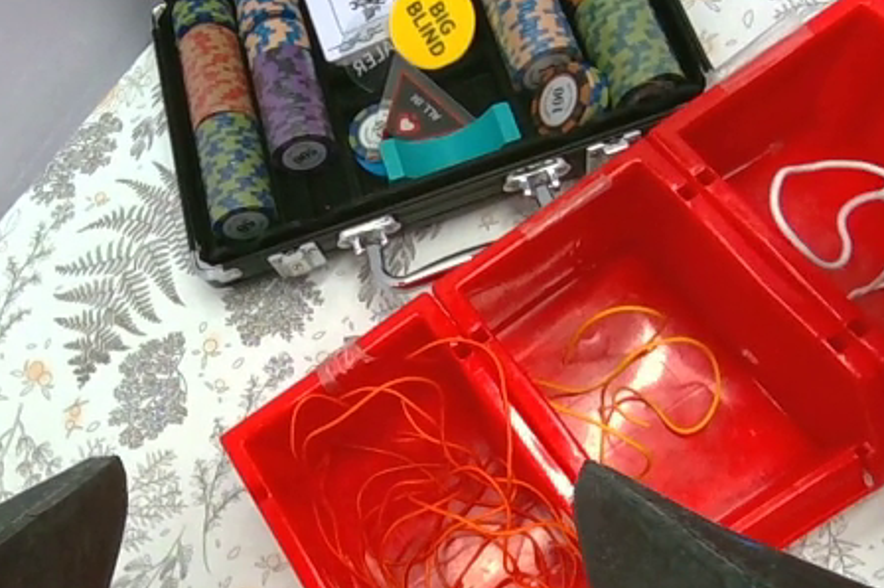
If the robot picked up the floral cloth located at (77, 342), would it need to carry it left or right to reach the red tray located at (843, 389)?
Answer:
right
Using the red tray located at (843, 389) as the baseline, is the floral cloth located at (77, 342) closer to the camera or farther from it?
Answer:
farther
